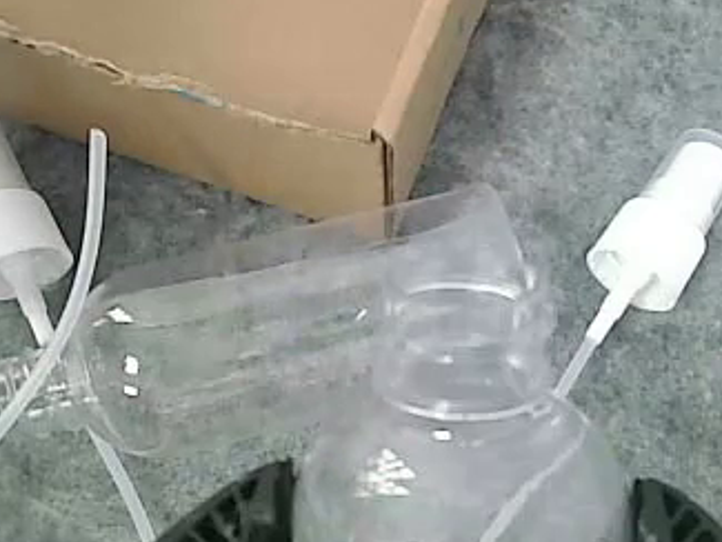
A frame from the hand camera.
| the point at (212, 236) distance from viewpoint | 26 centimetres |
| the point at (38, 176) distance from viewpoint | 27 centimetres |
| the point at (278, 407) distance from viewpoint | 23 centimetres |
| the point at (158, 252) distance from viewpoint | 26 centimetres |
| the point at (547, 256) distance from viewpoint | 25 centimetres |
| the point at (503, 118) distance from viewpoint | 27 centimetres |
